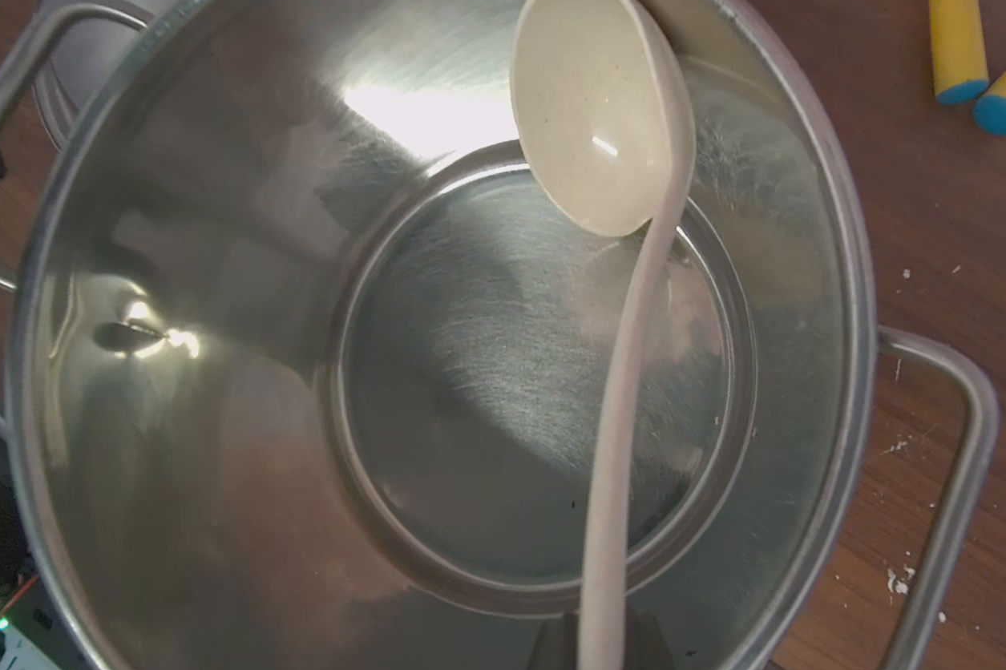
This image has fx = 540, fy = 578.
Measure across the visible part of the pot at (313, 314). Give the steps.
True size: about 26.4 cm
Opposite edges: (10, 444), (869, 258)
Size in the image = sqrt((869 - 10)^2 + (444 - 258)^2) = 879 px
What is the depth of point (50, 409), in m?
0.180
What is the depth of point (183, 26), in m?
0.180
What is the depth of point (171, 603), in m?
0.190
